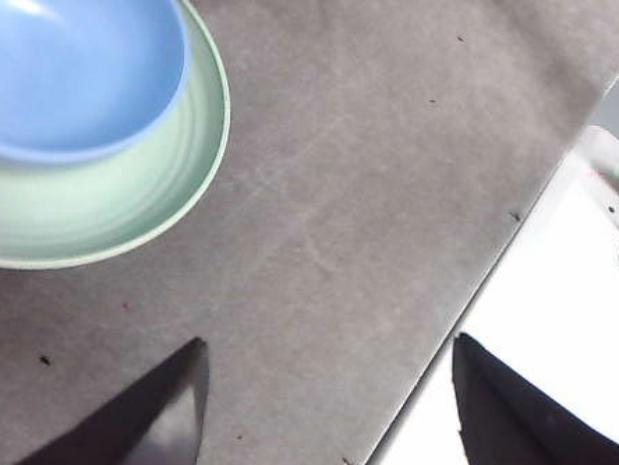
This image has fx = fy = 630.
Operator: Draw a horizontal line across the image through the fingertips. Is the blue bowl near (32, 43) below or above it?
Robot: Above
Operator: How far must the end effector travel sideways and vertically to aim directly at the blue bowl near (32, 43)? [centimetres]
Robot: Left 14.8 cm, up 3.4 cm
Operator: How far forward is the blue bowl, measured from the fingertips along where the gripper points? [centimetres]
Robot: 21.4 cm
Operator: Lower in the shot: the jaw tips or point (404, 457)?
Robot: Point (404, 457)
